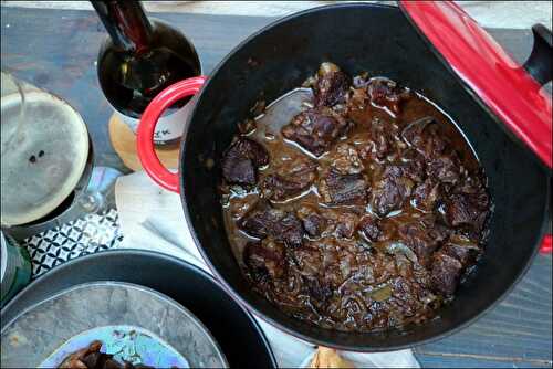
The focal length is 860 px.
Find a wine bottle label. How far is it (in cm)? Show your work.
Pixel: (164, 125)
Edge pixels: (127, 125), (185, 123)
Span in pixels = sqrt((185 - 127)^2 + (125 - 123)^2) = 58 px
True span ≈ 5.5 cm
Distance = focal length * true span / span in pixels = 860 * 5.5 / 58 = 81.6 cm
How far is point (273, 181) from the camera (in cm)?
81.4
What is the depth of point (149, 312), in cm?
74.8
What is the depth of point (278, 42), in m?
0.802
